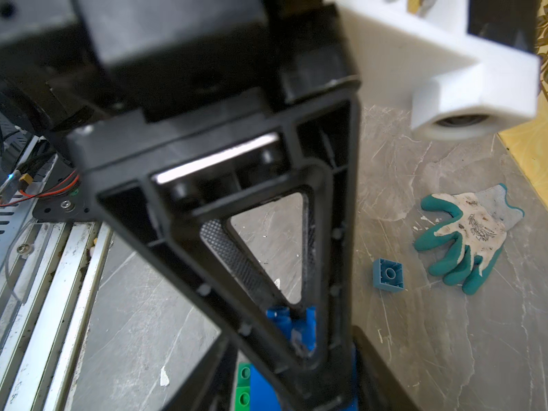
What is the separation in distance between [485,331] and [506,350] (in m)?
0.030

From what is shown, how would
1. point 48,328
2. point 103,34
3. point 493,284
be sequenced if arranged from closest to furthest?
point 103,34 < point 48,328 < point 493,284

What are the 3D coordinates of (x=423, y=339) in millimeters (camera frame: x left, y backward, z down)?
(-185, -273, 154)

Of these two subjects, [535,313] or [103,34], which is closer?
[103,34]

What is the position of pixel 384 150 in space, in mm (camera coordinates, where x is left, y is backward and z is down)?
(-209, -423, -95)

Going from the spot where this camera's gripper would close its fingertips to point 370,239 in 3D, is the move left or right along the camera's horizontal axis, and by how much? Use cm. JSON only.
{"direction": "right", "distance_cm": 13.6}

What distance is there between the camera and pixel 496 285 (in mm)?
316

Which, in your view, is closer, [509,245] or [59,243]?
[59,243]

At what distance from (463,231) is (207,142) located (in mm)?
412

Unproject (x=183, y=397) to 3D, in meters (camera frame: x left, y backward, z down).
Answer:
(0.024, -0.062, 0.047)

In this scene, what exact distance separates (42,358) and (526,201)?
2.377 feet

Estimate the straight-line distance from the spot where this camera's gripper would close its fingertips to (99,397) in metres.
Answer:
0.238

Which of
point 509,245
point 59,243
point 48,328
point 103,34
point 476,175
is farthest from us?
point 476,175

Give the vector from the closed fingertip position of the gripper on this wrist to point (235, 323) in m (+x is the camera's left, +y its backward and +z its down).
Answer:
(0.017, 0.028, -0.020)

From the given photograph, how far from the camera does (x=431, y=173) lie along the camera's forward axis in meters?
0.410

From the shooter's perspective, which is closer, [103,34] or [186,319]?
[103,34]

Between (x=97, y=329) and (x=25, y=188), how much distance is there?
0.649ft

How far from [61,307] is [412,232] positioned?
0.447 m

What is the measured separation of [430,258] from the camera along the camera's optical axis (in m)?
0.327

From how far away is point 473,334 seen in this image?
28.1 centimetres

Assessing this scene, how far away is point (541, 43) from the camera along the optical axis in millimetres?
424

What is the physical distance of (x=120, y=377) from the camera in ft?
0.755

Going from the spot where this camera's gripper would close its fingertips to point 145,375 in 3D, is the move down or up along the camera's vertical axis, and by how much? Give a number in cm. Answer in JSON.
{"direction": "down", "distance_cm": 10.3}

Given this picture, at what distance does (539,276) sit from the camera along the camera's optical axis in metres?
0.331

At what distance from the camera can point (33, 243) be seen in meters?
0.279

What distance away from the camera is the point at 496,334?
0.929 feet

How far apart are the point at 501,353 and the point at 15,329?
54.1cm
